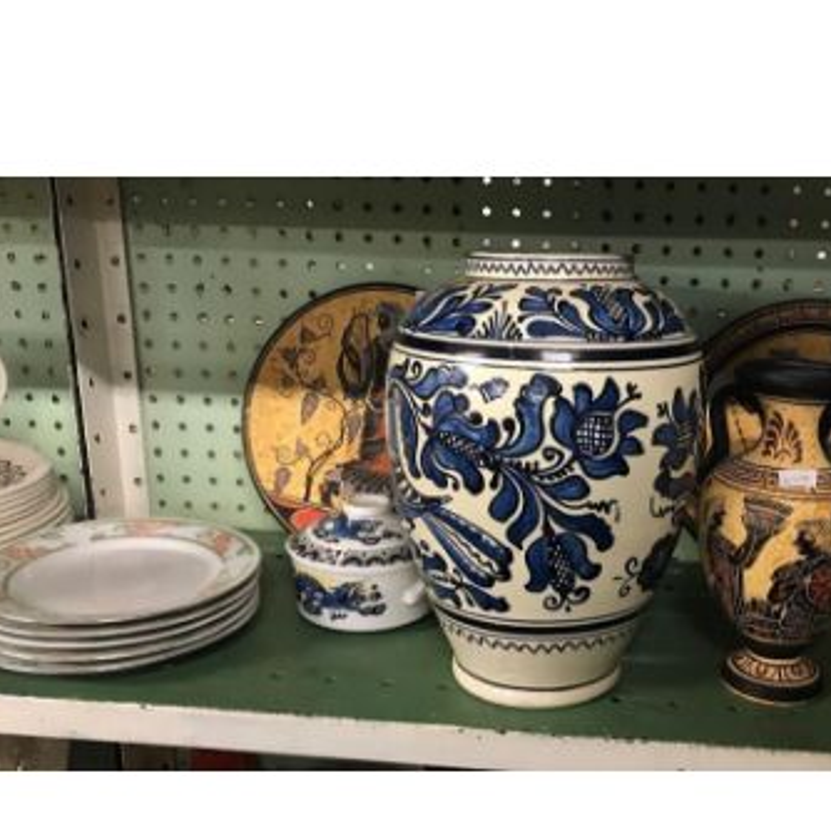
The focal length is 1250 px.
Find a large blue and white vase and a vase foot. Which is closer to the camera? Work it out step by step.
Large blue and white vase: pixel (543, 464), depth ≈ 82.1 cm
Vase foot: pixel (533, 695), depth ≈ 90.8 cm
Depths: 82.1 < 90.8
Closer to the camera: large blue and white vase
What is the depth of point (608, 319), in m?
0.83
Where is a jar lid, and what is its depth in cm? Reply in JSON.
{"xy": [357, 536], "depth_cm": 101.0}
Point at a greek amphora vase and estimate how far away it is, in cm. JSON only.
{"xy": [787, 518], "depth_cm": 85.9}
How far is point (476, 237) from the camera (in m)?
1.09
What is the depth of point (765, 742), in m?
0.86
